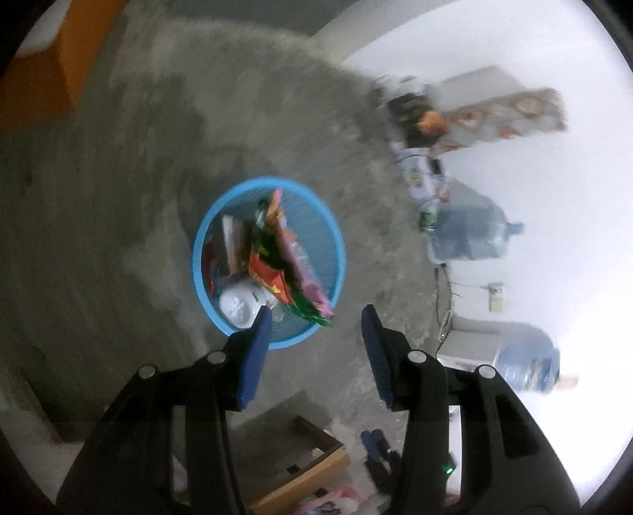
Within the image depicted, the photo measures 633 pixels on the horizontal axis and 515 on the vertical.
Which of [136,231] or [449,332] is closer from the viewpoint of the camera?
[136,231]

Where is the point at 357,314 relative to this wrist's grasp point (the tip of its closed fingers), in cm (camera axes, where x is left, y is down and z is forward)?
(-12.9, 16.5, 62.2)

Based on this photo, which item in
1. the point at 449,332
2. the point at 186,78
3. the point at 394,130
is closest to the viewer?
the point at 186,78

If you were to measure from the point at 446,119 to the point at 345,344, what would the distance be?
3.381 ft

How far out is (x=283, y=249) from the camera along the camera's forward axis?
315 mm

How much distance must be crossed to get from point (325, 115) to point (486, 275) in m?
1.141

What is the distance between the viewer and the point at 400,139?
2.924 ft

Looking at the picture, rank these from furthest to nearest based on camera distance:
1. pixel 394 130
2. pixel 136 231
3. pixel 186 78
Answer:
pixel 394 130, pixel 186 78, pixel 136 231

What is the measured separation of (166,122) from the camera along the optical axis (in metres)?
0.408

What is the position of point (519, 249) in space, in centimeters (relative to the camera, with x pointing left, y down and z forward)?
(-102.6, -1.2, 91.6)

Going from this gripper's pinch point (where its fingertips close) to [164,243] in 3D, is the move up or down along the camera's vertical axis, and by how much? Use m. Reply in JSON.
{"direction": "up", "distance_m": 0.052}

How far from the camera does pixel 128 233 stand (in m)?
0.369

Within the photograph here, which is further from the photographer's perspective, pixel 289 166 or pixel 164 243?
pixel 289 166

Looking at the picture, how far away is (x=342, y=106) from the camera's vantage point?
29.95 inches

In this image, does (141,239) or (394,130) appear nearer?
(141,239)

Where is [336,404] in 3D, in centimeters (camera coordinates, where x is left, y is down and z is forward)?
(-6.2, 50.2, 68.8)

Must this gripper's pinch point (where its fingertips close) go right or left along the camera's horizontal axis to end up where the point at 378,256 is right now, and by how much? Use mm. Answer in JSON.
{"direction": "right", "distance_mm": 212}

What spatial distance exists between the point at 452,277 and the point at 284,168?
1152mm

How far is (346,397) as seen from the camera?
71.6 centimetres

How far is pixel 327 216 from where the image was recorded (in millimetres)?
411

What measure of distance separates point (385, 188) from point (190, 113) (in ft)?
2.341

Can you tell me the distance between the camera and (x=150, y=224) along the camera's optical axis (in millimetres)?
399

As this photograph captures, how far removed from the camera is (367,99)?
863 mm

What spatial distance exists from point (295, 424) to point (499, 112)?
4.490ft

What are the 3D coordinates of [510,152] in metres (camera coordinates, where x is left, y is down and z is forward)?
(-0.914, -0.472, 0.808)

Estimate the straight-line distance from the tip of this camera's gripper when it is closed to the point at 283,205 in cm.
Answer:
31.1

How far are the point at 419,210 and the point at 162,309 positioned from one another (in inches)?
41.41
